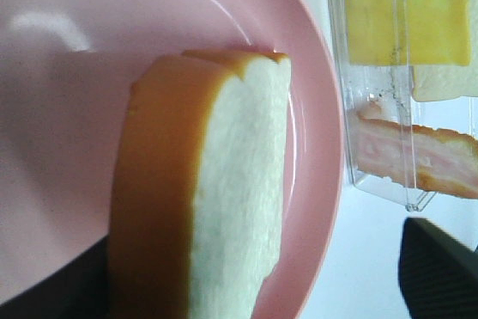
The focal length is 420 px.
What would it take, sideways and vertically, for the arm to point at the plate seen at (88, 16), in centimetres? Digits only. Positive means right and down.
(-6, -6)

Project the fingertip-to-plate seen at (88, 16) vector onto the approach axis: how long is it, in centimetres? Digits only.
6

